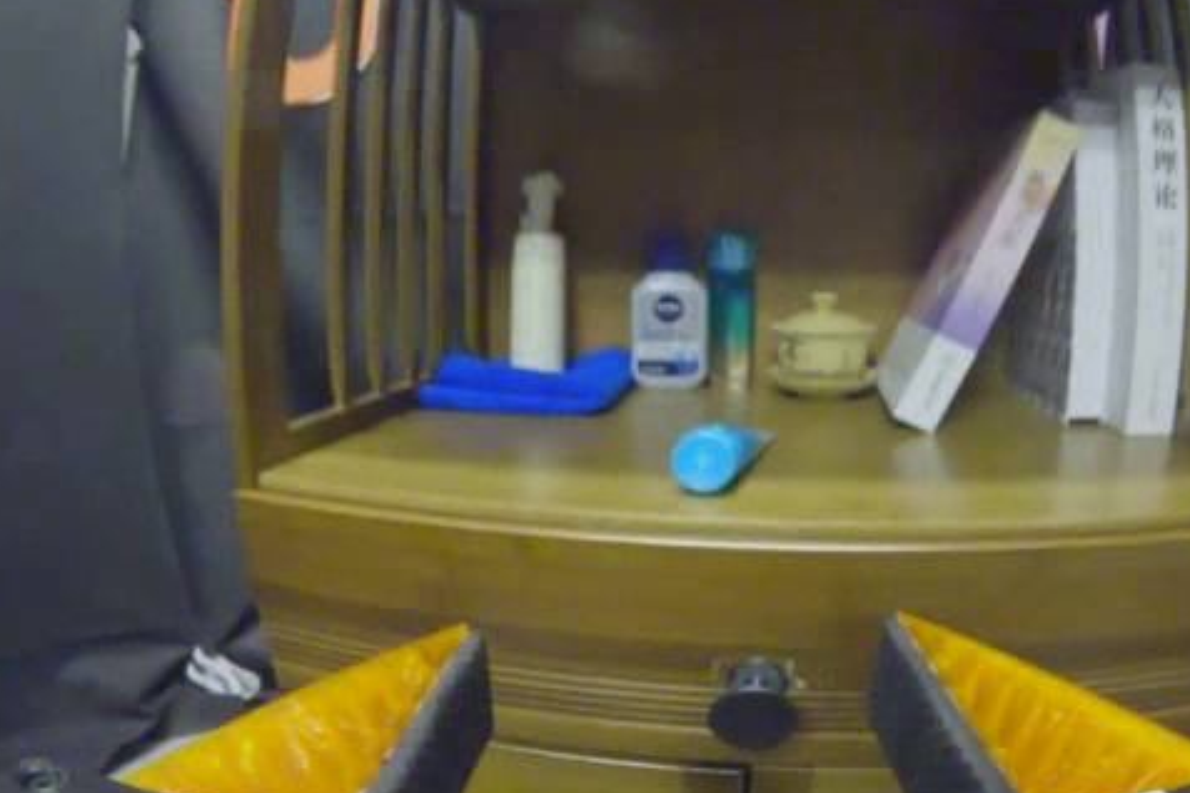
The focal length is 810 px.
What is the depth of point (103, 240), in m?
0.933
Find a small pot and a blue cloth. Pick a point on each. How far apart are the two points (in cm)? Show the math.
Small pot: at (819, 342), depth ≈ 57.9 cm
Blue cloth: at (475, 387), depth ≈ 55.1 cm
Difference across the image ≈ 24.8 cm
Depth difference = 57.9 - 55.1 = 2.8 cm
Straight-line distance = √(difference across the image² + depth difference²) = √(24.8² + 2.8²) = 25.0 cm
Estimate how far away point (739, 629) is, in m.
0.320
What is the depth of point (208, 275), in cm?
102.2
